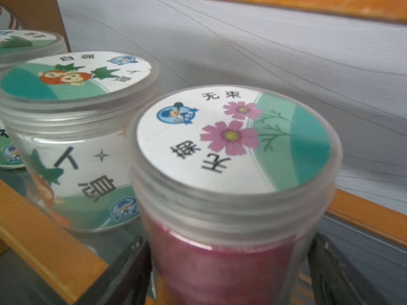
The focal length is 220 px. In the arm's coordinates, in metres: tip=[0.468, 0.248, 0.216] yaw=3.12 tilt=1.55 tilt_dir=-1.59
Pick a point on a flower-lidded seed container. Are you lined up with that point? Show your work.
Flower-lidded seed container: pixel (231, 144)
Where the gripper would land, going straight down: (227, 249)
Error right in the picture ~ -0.002 m
Error up in the picture ~ 0.008 m
Picture right, in the arm's axes = (cos(yaw), sin(yaw)) = (cos(3.12), sin(3.12)) = (-1.000, 0.022)
Picture up, in the arm's axes = (-sin(yaw), cos(yaw)) = (-0.022, -1.000)
Move = error right * picture right + error up * picture up = -0.002 * (-1.000, 0.022) + 0.008 * (-0.022, -1.000) = (0.002, -0.008) m
New position = tip + move = (0.468, 0.248) + (0.002, -0.008) = (0.470, 0.240) m
Distance to move = sqrt(0.002**2 + (-0.008)**2) = 0.008 m
Lined up (within 0.02 m)? 0.008 < 0.02, so yes
